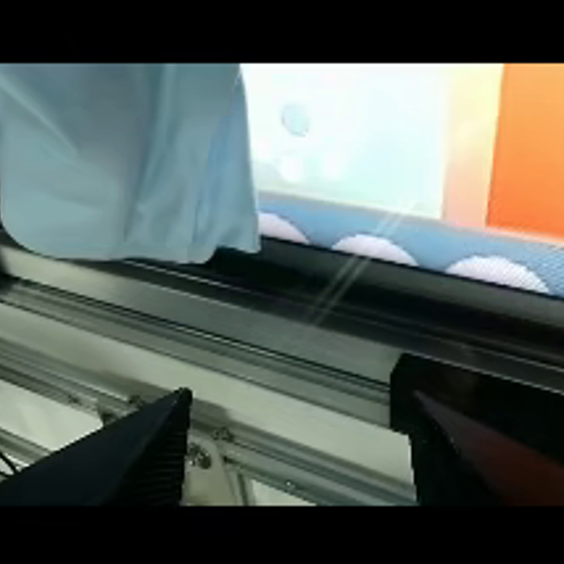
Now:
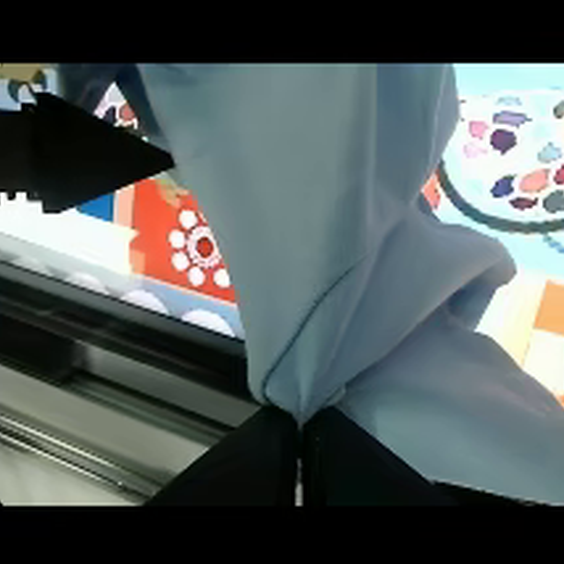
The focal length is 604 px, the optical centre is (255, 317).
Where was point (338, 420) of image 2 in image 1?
on the gripper
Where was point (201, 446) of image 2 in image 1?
[134, 346]
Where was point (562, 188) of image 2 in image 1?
out of view
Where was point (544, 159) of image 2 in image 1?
out of view
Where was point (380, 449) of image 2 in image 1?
on the gripper
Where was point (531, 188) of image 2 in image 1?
out of view
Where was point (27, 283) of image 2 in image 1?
out of view
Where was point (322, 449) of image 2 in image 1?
on the gripper
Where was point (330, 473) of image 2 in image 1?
on the gripper
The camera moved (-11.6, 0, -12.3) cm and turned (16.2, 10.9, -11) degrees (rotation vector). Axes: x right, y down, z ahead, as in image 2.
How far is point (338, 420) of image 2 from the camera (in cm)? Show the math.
Match in image 1: it moves with the camera, so can't triangulate
Depth: about 14.0 cm
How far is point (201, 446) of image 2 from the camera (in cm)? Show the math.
Match in image 1: (134, 346)
Lens distortion: small
Without the rotation = (134, 346) rotated by (-16.2, -10.9, 11) degrees = (-23, 492)
Shift in x = -23 - 201 = -224 px
Pixels from centre = -23 - 255 = -278 px
Depth = (focal length * move right - pixels from centre * move ahead) / shift = (604 * (-11.6) - (-278) * (-12.3)) / (-224) = (-7006.4 - 3419.4) / (-224) = -10425.8 / (-224) = 46.5 cm
